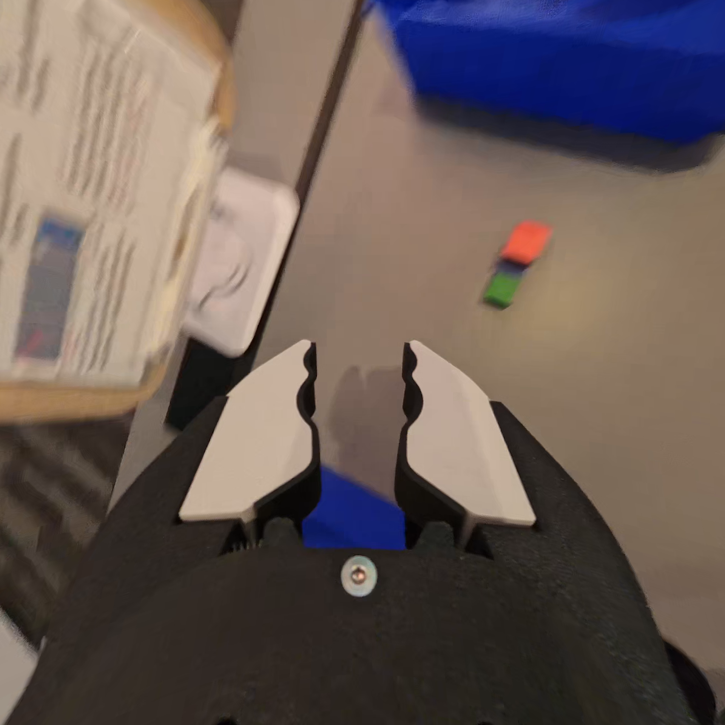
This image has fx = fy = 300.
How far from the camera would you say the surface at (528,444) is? About 7.9 centimeters from the camera.
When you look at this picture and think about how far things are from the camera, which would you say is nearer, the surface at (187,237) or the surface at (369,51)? I'd say the surface at (187,237).
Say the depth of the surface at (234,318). 41.8 centimeters from the camera.
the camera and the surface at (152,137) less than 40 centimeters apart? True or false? true
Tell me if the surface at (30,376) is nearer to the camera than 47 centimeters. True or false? true
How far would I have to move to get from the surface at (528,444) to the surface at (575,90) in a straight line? I get 32.4 centimeters.
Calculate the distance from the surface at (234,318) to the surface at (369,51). Estimated: 35.3 centimeters.
